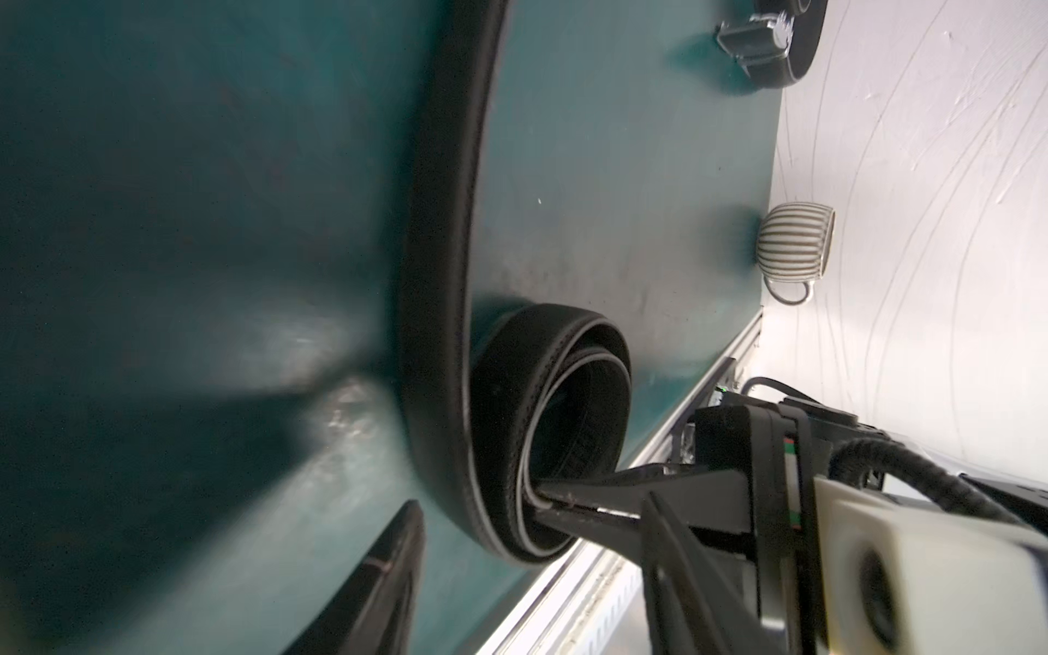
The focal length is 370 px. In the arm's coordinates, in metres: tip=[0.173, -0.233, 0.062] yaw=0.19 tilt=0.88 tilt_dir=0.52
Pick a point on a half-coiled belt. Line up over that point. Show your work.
Half-coiled belt: at (504, 363)
Going straight down, the gripper lands at: (443, 474)
Gap right in the picture ≈ 0.029 m
Gap up in the picture ≈ 0.027 m
Picture right, in the arm's axes = (cos(yaw), sin(yaw)) = (cos(0.19), sin(0.19)) = (0.982, 0.189)
Picture up, in the arm's axes = (-sin(yaw), cos(yaw)) = (-0.189, 0.982)
Move = gap right × picture right + gap up × picture up = 0.029 × (0.982, 0.189) + 0.027 × (-0.189, 0.982) = (0.023, 0.032) m
Target = tip + move = (0.173, -0.233) + (0.023, 0.032) = (0.196, -0.201) m
Length of the move = √(0.023² + 0.032²) = 0.039 m
Lined up to begin with (within 0.02 m)? 0.039 ≥ 0.02, so no
